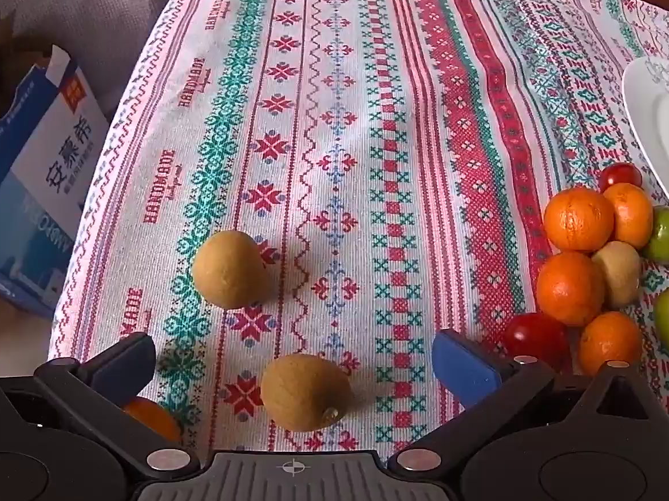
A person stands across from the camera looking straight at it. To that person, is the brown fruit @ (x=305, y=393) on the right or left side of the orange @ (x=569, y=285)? right
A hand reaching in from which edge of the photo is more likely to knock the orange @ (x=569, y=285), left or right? right
